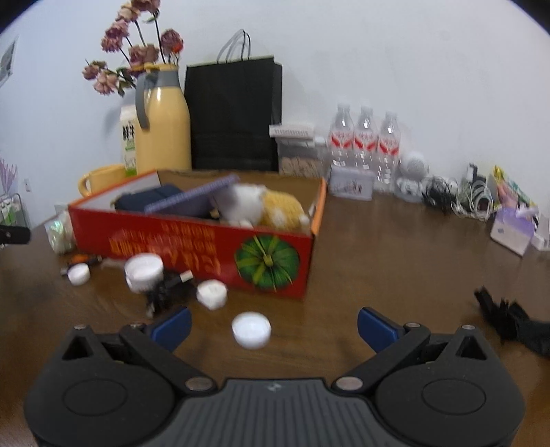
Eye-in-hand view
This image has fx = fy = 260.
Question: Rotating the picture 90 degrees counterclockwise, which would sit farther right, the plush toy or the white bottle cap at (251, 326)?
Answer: the white bottle cap

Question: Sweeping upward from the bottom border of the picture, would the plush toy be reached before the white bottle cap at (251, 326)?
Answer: no

